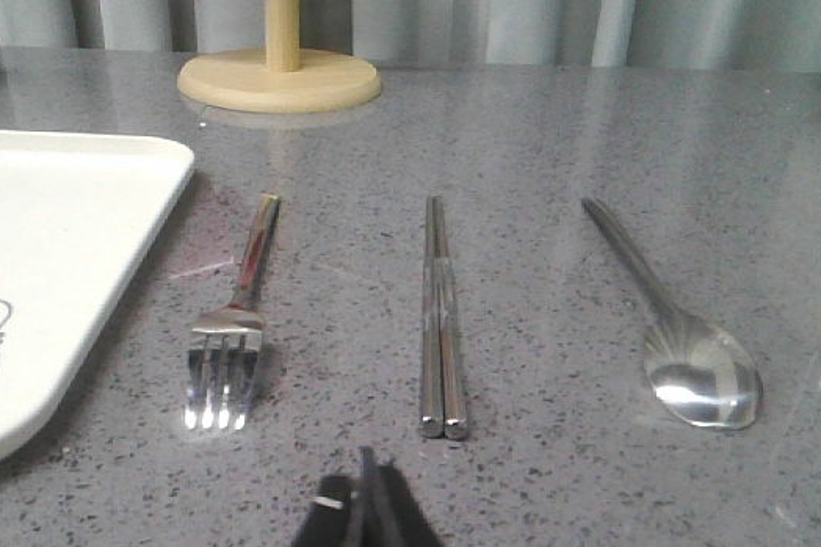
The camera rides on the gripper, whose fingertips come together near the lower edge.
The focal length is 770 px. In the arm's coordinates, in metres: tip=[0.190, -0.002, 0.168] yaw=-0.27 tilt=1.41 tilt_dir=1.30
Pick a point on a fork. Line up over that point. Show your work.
Fork: at (234, 320)
Going straight down, the gripper lands: below the picture
Error right in the picture: about -0.043 m
Error up in the picture: about 0.137 m
Picture right, in the arm's axes = (cos(yaw), sin(yaw)) = (cos(-0.27), sin(-0.27)) = (0.964, -0.267)
Picture up, in the arm's axes = (-sin(yaw), cos(yaw)) = (0.267, 0.964)
Move = error right * picture right + error up * picture up = -0.043 * (0.964, -0.267) + 0.137 * (0.267, 0.964) = (-0.005, 0.144) m
Target = tip + move = (0.190, -0.002) + (-0.005, 0.144) = (0.185, 0.142) m
Distance to move = sqrt((-0.005)^2 + 0.144^2) = 0.144 m
Lined up to begin with (within 0.02 m)? 0.144 >= 0.02, so no
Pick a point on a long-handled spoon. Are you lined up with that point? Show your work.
Long-handled spoon: at (677, 340)
Going straight down, the gripper lands: below the picture
Error right in the picture: about 0.114 m
Error up in the picture: about 0.157 m
Picture right, in the arm's axes = (cos(yaw), sin(yaw)) = (cos(-0.27), sin(-0.27)) = (0.964, -0.267)
Picture up, in the arm's axes = (-sin(yaw), cos(yaw)) = (0.267, 0.964)
Move = error right * picture right + error up * picture up = 0.114 * (0.964, -0.267) + 0.157 * (0.267, 0.964) = (0.152, 0.121) m
Target = tip + move = (0.190, -0.002) + (0.152, 0.121) = (0.342, 0.119) m
Distance to move = sqrt(0.152^2 + 0.121^2) = 0.194 m
Lined up (within 0.02 m)? 0.194 >= 0.02, so no
